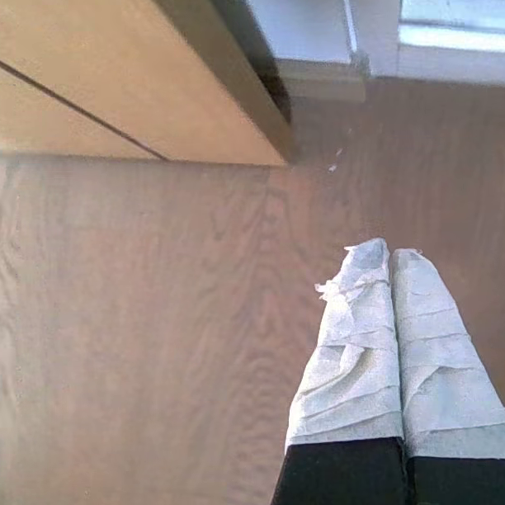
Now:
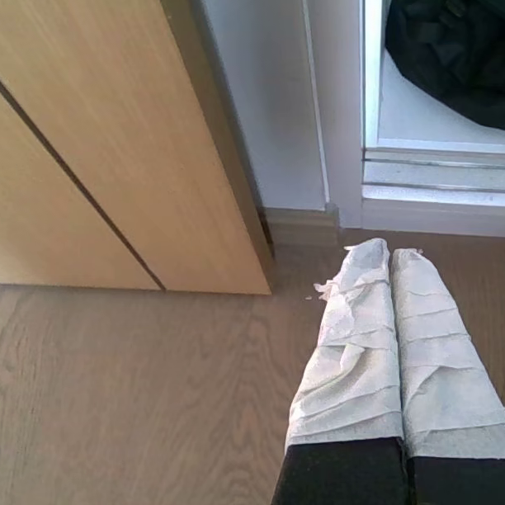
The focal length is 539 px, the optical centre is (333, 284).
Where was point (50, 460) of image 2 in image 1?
[75, 342]
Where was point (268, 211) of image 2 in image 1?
[280, 63]
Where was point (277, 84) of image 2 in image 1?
out of view
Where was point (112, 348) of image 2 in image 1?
[119, 227]
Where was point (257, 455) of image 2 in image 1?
[280, 343]
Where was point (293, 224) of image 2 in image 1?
[311, 79]
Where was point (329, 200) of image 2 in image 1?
[356, 48]
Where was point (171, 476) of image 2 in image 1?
[195, 361]
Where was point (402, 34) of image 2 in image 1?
out of view
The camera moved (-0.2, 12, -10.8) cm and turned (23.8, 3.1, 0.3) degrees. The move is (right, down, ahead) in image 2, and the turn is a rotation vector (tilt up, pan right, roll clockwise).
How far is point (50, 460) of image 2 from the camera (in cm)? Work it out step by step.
Same point in image 1: (75, 342)
Lens distortion: small
Corrected for the turn = (75, 342) rotated by (-23.8, -3.1, -0.3) degrees = (-4, 603)
Parallax in y = 603 - 460 = 143 px
Pixels from centre = 603 - 284 = 319 px
Depth = (focal length * move down - pixels from centre * move ahead) / parallax = (539 * 12 - 319 * (-10.8)) / 143 = (6468 - (-3445.2)) / 143 = 9913.2 / 143 = 69.3 cm
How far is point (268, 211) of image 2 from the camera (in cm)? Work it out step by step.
Same point in image 1: (280, 63)
Lens distortion: small
Corrected for the turn = (280, 63) rotated by (-23.8, -3.1, -0.3) degrees = (255, 298)
Parallax in y = 298 - 211 = 87 px
Pixels from centre = 298 - 284 = 14 px
Depth = (focal length * move down - pixels from centre * move ahead) / parallax = (539 * 12 - 14 * (-10.8)) / 87 = (6468 - (-151.2)) / 87 = 6619.2 / 87 = 76.1 cm
